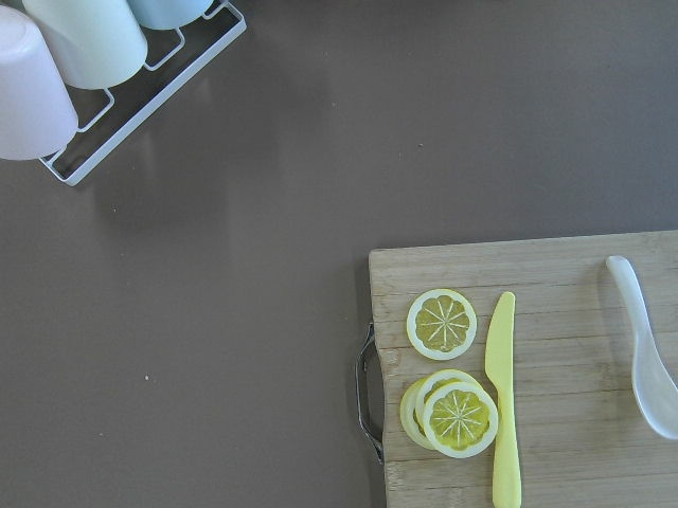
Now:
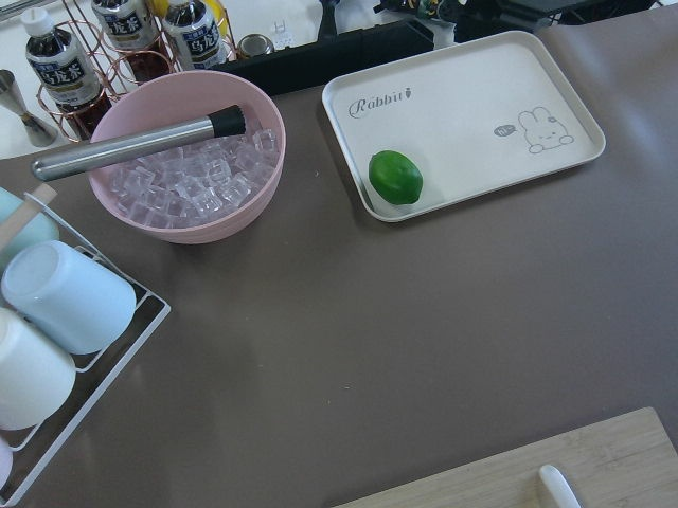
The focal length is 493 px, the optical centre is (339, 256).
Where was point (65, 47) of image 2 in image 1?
out of view
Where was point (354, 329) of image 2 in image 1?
[441, 87]
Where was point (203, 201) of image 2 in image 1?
out of view
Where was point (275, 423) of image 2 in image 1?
[341, 164]
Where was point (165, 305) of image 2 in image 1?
[241, 21]
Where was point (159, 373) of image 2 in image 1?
[227, 90]
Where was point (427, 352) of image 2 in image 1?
[516, 127]
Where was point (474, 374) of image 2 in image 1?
[560, 158]
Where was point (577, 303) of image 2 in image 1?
out of view
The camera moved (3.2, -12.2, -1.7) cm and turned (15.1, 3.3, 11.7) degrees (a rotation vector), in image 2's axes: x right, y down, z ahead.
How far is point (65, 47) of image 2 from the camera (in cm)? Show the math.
Match in image 1: out of view, so can't triangulate
Depth ≈ 56.4 cm
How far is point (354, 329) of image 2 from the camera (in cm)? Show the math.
Match in image 1: (441, 87)
Lens distortion: small
Without the rotation = (441, 87) rotated by (-15.1, -3.3, -11.7) degrees = (386, 210)
Disparity in y = 210 − 329 = -119 px
Pixels from centre = 210 − 256 = -46 px
Depth = (focal length × move down − pixels from centre × move ahead) ÷ disparity = (493 × (-12.2) − (-46) × (-1.7)) ÷ (-119) = (-6014.6 − 78.2) ÷ (-119) = -6092.8 ÷ (-119) = 51.2 cm
